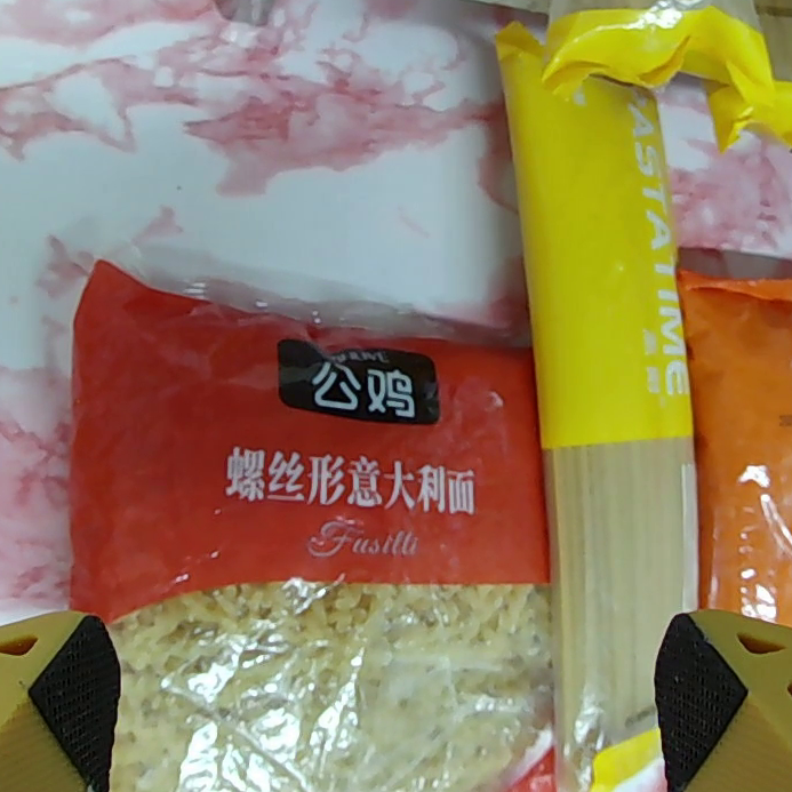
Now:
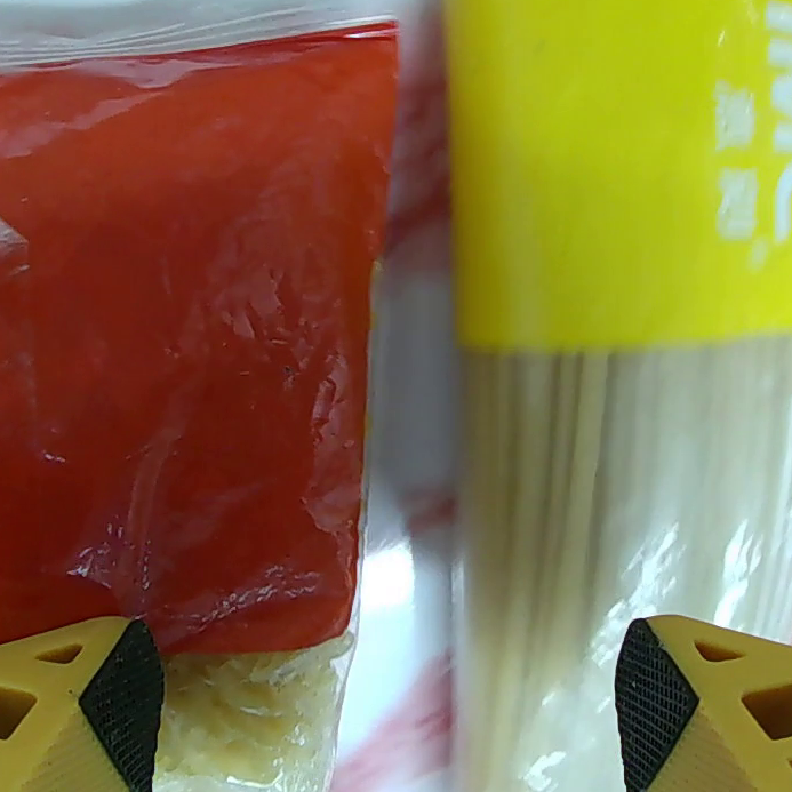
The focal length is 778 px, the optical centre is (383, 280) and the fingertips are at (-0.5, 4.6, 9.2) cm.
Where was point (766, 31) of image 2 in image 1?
[658, 301]
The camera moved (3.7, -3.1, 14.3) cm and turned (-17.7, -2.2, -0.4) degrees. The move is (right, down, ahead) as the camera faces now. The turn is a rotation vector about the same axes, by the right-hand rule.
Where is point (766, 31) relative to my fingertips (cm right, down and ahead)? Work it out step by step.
In image 1: (658, 301)
Lens distortion: too large to triangulate
Depth by eye ≈ 10.6 cm
Right of the camera ≈ 6.0 cm
Down from the camera ≈ -3.9 cm
Offset = (right, down, depth) - fingertips = (6.0, -3.9, 10.6) - (-0.5, 4.6, 9.2) = (6.5, -8.5, 1.4) cm
Between the fingers? no
